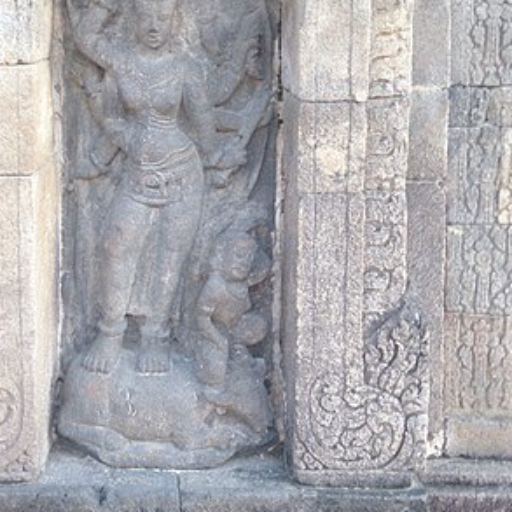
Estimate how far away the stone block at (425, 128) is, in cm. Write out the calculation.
Opposite edges: (430, 87), (426, 181)
True span ≈ 36.0 cm
Span in pixels = √((430 - 426)² + (181 - 87)²) = 94 px
Focal length ≈ 990 px
Depth = focal length × true span / span in pixels = 990 × 36.0 / 94 = 379.1 cm
